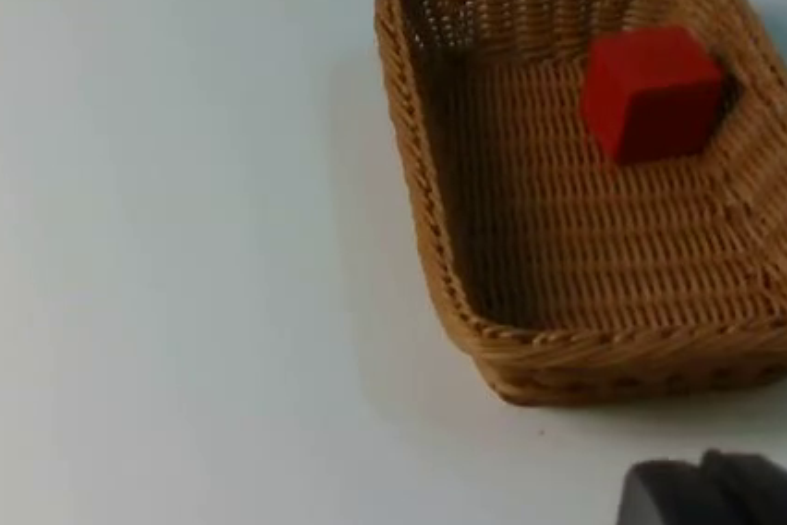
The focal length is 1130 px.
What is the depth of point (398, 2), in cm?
63.1
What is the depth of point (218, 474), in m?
0.491
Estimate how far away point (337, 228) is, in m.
0.597
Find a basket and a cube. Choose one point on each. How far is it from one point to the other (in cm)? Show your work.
Basket: at (612, 167), depth ~ 61.5 cm
Cube: at (653, 91), depth ~ 58.6 cm
Gap across the image ~ 4.0 cm
Depth gap = 61.5 - 58.6 = 2.9 cm
Total distance = sqrt(gap across the image**2 + depth gap**2) = sqrt(4.0**2 + 2.9**2) = 4.9 cm
